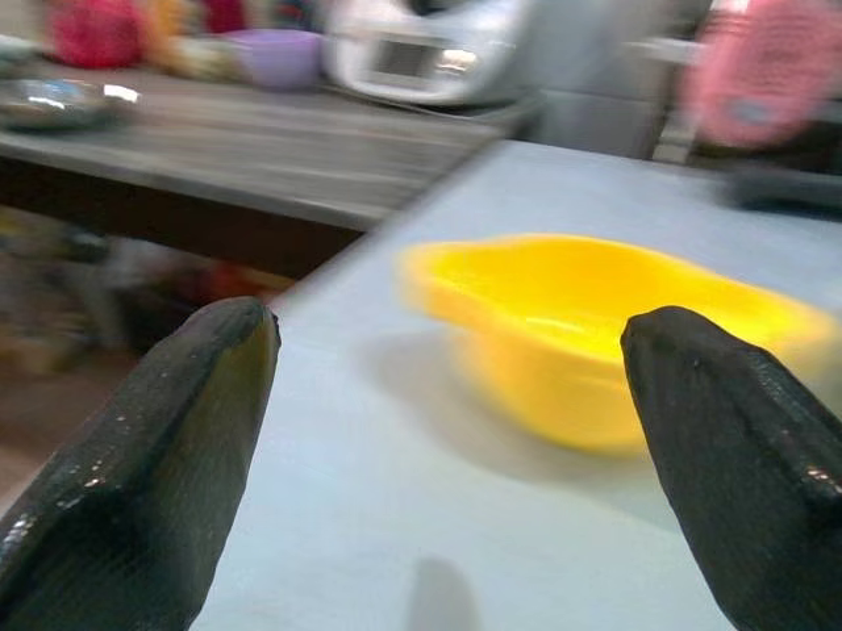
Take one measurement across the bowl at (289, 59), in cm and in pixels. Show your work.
Real span ≈ 12.6 cm
Opposite edges: (240, 59), (320, 59)
Apparent span = 320 − 240 = 80 px
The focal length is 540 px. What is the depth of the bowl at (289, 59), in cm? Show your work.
Depth = focal length × real span / apparent span = 540 × 12.6 / 80 = 85.0 cm
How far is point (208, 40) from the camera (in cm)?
90.9
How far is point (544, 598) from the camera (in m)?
0.15
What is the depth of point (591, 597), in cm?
15.5
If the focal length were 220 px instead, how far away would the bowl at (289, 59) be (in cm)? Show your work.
Depth = focal length × real span / apparent span = 220 × 12.6 / 80 = 34.6 cm
